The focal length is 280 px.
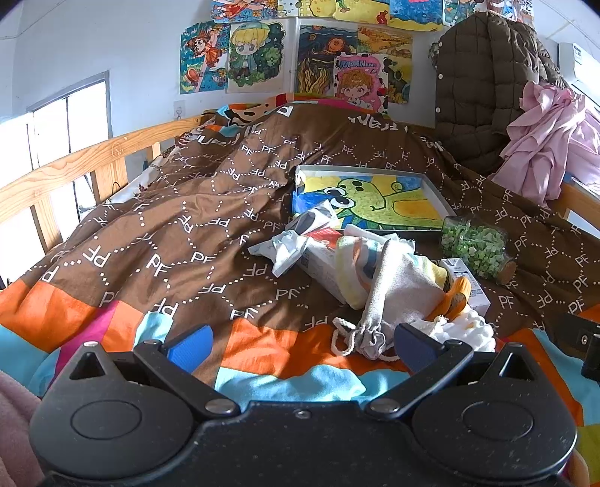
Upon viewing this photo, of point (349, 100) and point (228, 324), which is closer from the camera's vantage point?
point (228, 324)

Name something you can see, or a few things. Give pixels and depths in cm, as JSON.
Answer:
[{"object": "grey drawstring pouch", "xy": [390, 295], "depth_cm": 34.3}]

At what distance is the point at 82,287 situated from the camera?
25.6cm

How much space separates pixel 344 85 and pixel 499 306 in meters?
1.131

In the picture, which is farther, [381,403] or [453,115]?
[453,115]

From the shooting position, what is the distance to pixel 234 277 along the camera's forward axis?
405 millimetres

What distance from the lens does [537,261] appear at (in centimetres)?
39.5

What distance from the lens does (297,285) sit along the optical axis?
40.6 cm

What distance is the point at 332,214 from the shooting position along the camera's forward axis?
0.476 metres

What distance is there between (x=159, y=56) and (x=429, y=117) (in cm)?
139.4

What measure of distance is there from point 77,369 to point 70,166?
56.0cm

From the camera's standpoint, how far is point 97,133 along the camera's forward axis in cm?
121.5

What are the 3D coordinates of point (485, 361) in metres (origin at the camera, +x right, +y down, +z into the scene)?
(0.065, 0.037, 0.080)

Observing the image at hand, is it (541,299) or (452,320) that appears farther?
(541,299)

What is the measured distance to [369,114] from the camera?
2.755ft

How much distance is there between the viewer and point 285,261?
39.9 cm

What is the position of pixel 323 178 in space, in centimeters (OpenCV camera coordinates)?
(5.1, -20.6, 70.5)

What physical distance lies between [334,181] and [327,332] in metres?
0.475
